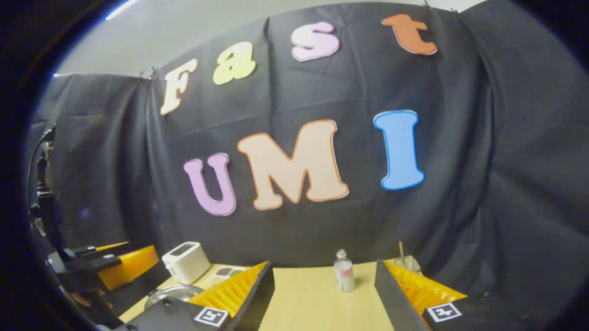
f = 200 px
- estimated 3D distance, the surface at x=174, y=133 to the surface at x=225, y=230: 627 millimeters
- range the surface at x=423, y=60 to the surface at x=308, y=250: 1020 millimeters
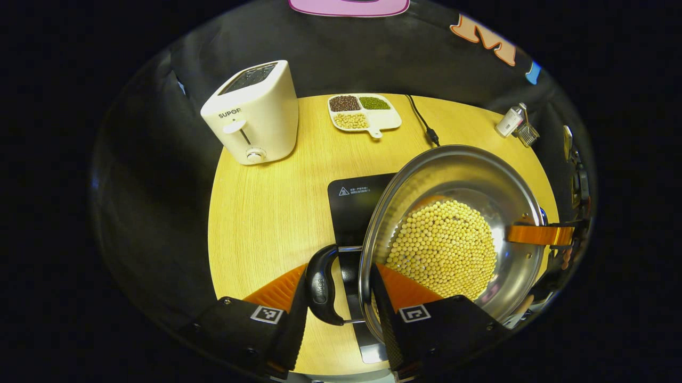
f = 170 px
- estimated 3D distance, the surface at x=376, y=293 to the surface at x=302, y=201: 197 millimeters
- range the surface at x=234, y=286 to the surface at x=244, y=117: 288 millimeters
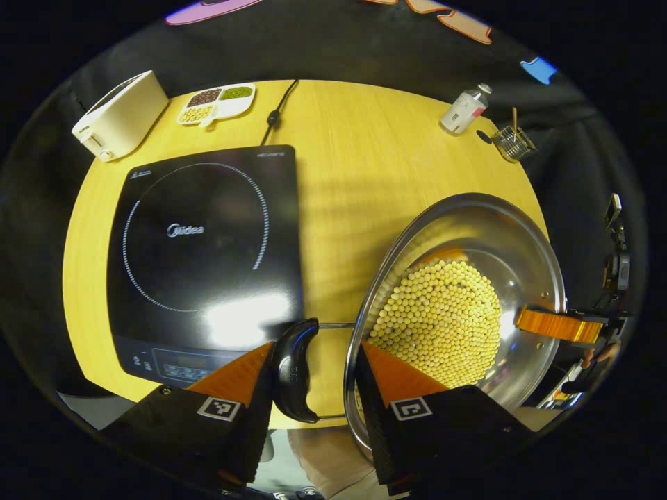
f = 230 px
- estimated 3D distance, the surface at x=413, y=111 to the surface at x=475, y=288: 468 millimeters
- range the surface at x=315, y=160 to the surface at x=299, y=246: 186 millimeters
